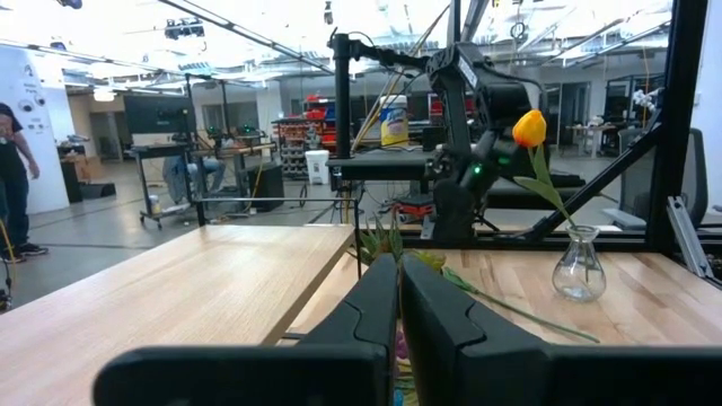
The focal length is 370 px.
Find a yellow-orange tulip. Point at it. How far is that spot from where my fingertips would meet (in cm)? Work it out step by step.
Where the fingertips would meet: pixel (398, 270), depth ≈ 11.0 cm
Yellow-orange tulip: pixel (530, 129), depth ≈ 46.6 cm
Forward = object depth − fingertip depth = 46.6 − 11.0 = 35.6 cm
Right of the fingertips ≈ 20.3 cm
Down from the fingertips ≈ -11.8 cm
Distance = √(forward² + right² + down²) = √(35.6² + 20.3² + (-11.8)²) = 42.6 cm
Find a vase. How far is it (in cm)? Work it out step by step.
Pixel: (578, 276)
Edges: (579, 226), (579, 301)
Size in the image = 301 − 226 = 75 px
Physical size ≈ 11.0 cm
Distance from the camera = focal length × physical size ÷ size in the image = 370 × 11.0 ÷ 75 = 54.3 cm
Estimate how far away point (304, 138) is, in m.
4.452
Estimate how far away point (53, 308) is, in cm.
24.9
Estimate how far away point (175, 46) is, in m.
4.322
